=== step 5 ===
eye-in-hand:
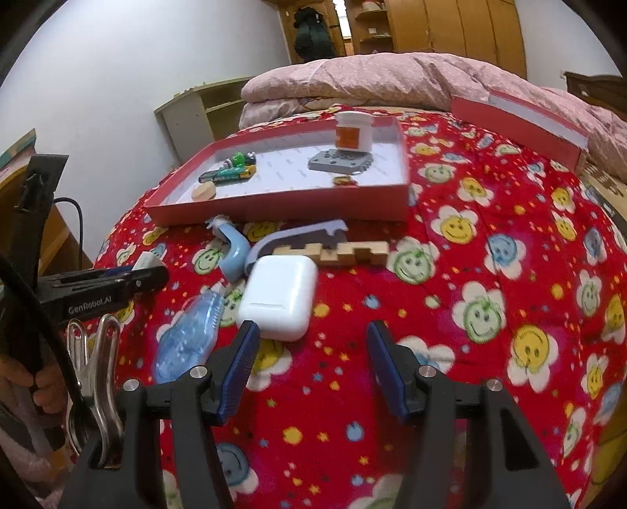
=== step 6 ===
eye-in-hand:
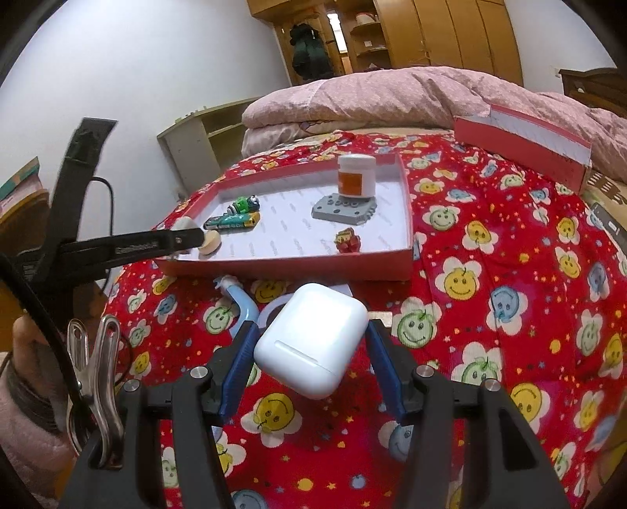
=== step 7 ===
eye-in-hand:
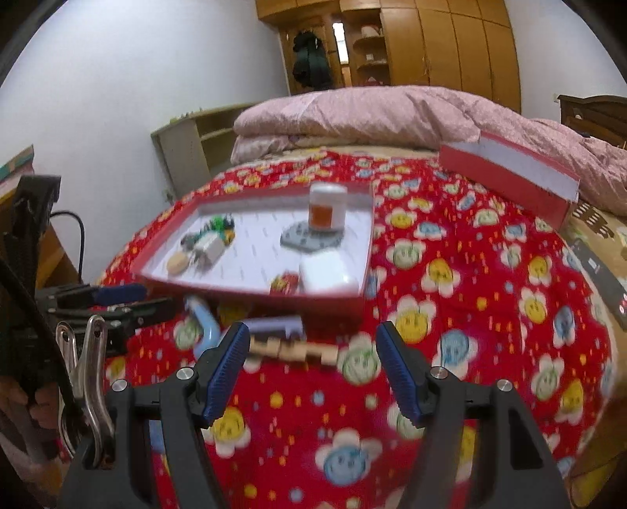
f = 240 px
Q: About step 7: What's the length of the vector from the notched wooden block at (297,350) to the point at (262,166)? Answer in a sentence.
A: The real-world distance between the notched wooden block at (297,350) and the point at (262,166) is approximately 0.537 m.
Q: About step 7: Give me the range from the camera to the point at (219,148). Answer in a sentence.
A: As far as I can tell, the point at (219,148) is 1.552 m from the camera.
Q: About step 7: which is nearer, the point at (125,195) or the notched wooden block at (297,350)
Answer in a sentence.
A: Between the point at (125,195) and the notched wooden block at (297,350), the one that comes first in depth is the notched wooden block at (297,350).
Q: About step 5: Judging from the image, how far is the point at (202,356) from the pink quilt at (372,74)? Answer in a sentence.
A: The actual distance between the point at (202,356) and the pink quilt at (372,74) is close to 0.843 m.
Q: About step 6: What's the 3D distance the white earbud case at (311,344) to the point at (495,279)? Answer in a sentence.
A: The vector from the white earbud case at (311,344) to the point at (495,279) has a length of 0.147 m.
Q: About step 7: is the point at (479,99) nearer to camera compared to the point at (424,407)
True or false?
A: false
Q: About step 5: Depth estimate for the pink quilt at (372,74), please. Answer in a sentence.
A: The pink quilt at (372,74) is at a depth of 0.585 m.
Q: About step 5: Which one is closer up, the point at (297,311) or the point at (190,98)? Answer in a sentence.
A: Of the two, the point at (297,311) and the point at (190,98), the one nearest the camera is the point at (297,311).
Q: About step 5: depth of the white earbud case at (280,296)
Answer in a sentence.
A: The white earbud case at (280,296) is at a depth of 0.130 m.
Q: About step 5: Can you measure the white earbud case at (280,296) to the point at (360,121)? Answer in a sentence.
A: The distance of the white earbud case at (280,296) from the point at (360,121) is about 0.193 m.
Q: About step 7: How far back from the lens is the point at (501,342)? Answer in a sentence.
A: Looking through the camera, the point at (501,342) is about 0.126 m away.
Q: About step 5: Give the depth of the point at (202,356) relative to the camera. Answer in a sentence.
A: The point at (202,356) has a depth from the camera of 0.126 m.
